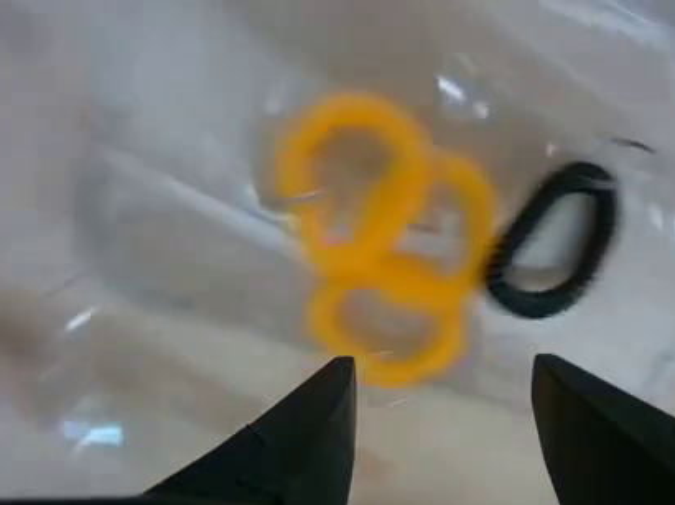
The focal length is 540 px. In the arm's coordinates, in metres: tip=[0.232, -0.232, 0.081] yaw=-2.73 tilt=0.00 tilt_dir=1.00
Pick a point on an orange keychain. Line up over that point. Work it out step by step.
Orange keychain: at (361, 264)
Spot straight below the gripper: (433, 253)
Gap right in the picture ~ -0.027 m
Gap up in the picture ~ -0.004 m
Picture right, in the arm's axes = (cos(yaw), sin(yaw)) = (cos(-2.73), sin(-2.73)) = (-0.916, -0.400)
Picture up, in the arm's axes = (-sin(yaw), cos(yaw)) = (0.400, -0.916)
Move = gap right * picture right + gap up * picture up = -0.027 * (-0.916, -0.400) + (-0.004) * (0.400, -0.916) = (0.023, 0.014) m
Target = tip + move = (0.232, -0.232) + (0.023, 0.014) = (0.255, -0.218) m
Distance to move = sqrt(0.023**2 + 0.014**2) = 0.027 m
Lined up to begin with (within 0.02 m)? 0.027 >= 0.02, so no
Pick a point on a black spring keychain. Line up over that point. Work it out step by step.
Black spring keychain: at (580, 180)
Spot straight below the gripper: (433, 253)
Gap right in the picture ~ 0.051 m
Gap up in the picture ~ 0.027 m
Picture right, in the arm's axes = (cos(yaw), sin(yaw)) = (cos(-2.73), sin(-2.73)) = (-0.916, -0.400)
Picture up, in the arm's axes = (-sin(yaw), cos(yaw)) = (0.400, -0.916)
Move = gap right * picture right + gap up * picture up = 0.051 * (-0.916, -0.400) + 0.027 * (0.400, -0.916) = (-0.036, -0.045) m
Target = tip + move = (0.232, -0.232) + (-0.036, -0.045) = (0.196, -0.277) m
Distance to move = sqrt((-0.036)**2 + (-0.045)**2) = 0.058 m
Lined up to begin with (within 0.02 m)? 0.058 >= 0.02, so no
